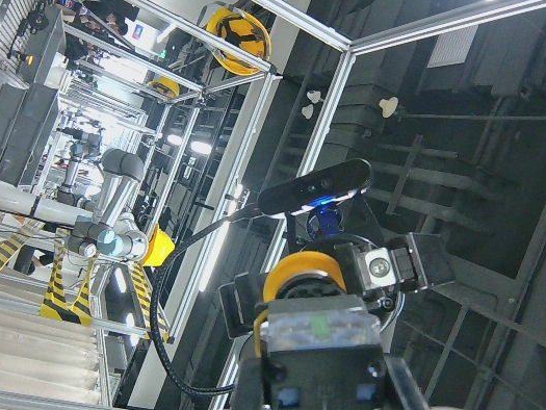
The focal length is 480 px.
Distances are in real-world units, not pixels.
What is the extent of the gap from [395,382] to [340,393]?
0.03 meters

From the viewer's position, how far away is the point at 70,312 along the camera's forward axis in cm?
179.8

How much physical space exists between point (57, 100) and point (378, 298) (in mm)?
1810

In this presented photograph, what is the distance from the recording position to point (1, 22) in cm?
157.9

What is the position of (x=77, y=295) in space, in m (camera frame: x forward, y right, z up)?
(1.940, -0.781, -0.360)

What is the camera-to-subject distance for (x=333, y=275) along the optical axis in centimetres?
25.5

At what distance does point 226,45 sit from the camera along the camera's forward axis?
1.67 m

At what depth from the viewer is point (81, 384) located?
2606 mm

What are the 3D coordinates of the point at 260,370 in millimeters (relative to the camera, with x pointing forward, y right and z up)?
(173, -4, -60)

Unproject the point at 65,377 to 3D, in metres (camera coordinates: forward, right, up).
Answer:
(2.603, -1.118, -0.927)

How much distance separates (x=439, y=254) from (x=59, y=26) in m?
2.34

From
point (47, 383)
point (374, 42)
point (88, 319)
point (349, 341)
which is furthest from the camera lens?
point (47, 383)

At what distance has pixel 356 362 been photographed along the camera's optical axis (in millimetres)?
169

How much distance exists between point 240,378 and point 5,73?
198.7 centimetres

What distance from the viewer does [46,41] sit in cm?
201.7

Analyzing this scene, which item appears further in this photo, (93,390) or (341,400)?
(93,390)

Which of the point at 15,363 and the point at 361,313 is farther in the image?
the point at 15,363

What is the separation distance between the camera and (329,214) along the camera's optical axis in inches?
13.76

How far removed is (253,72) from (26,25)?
36.09 inches

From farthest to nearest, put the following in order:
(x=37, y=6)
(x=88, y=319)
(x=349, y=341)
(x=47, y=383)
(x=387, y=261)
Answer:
(x=47, y=383) → (x=37, y=6) → (x=88, y=319) → (x=387, y=261) → (x=349, y=341)

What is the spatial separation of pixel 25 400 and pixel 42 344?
70.33 inches

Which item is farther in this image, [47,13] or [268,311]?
[47,13]

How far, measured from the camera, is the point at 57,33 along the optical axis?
7.150 feet
